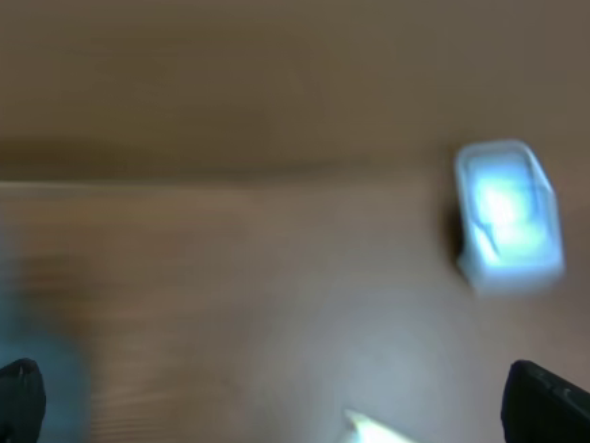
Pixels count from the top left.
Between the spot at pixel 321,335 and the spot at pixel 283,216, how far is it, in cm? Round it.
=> ~17 cm.
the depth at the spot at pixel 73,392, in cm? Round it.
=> ~47 cm.
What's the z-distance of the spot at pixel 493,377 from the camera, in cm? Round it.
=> ~51 cm.
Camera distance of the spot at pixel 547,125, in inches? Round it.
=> ~21 in.
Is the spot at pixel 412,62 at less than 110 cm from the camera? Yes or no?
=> Yes.
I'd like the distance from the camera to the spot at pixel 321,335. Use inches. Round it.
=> ~21 in.
